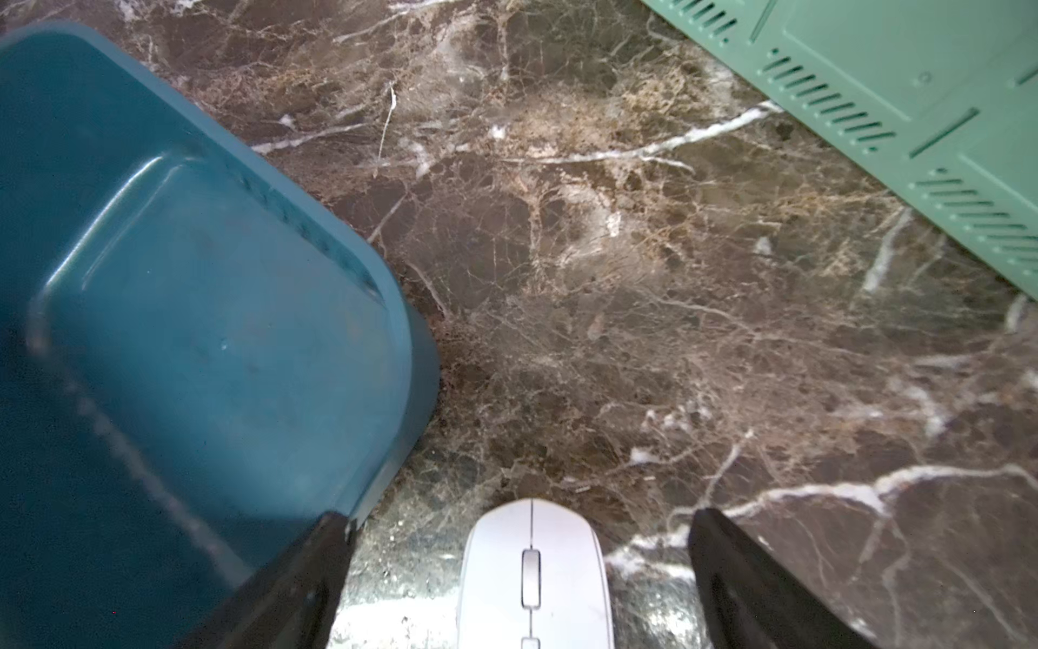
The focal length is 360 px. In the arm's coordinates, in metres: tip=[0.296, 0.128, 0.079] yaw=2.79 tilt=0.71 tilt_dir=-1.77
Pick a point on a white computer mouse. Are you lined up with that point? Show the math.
White computer mouse: at (535, 589)
Going straight down, the gripper lands at: (537, 486)
Error right in the image ≈ 0.001 m
Error up in the image ≈ -0.029 m
Image right, in the arm's axes = (cos(yaw), sin(yaw)) = (cos(2.79), sin(2.79)) = (-0.939, 0.344)
Image up, in the arm's axes = (-sin(yaw), cos(yaw)) = (-0.344, -0.939)
Move = error right * image right + error up * image up = 0.001 * (-0.939, 0.344) + (-0.029) * (-0.344, -0.939) = (0.009, 0.028) m
New position = tip + move = (0.296, 0.128) + (0.009, 0.028) = (0.305, 0.156) m
Distance to move = sqrt(0.009^2 + 0.028^2) = 0.029 m
Lined up (within 0.02 m)? 0.029 >= 0.02, so no
